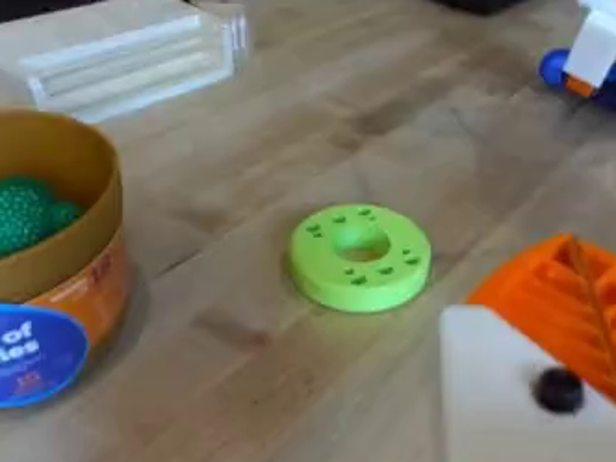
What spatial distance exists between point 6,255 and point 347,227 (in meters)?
0.202

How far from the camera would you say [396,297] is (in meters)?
0.396

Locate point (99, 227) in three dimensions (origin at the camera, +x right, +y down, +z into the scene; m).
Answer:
(-0.092, -0.002, 0.318)

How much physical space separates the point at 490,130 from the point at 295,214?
211mm

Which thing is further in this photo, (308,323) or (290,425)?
(308,323)

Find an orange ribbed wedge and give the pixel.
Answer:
(605, 325)

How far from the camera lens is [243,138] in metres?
0.564

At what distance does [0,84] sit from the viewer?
0.575m

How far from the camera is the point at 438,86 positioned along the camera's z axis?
0.650 meters

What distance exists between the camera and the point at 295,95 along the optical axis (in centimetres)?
62.6

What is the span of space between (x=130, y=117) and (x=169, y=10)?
116 millimetres

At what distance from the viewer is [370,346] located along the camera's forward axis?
1.243 feet

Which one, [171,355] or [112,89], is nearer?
[171,355]

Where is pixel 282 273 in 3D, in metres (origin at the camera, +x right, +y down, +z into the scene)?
(-0.015, 0.027, 0.429)

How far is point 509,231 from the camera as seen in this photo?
46.4 centimetres

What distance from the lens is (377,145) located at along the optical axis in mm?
557

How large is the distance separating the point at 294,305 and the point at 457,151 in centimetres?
22.4

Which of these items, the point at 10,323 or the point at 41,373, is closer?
the point at 10,323
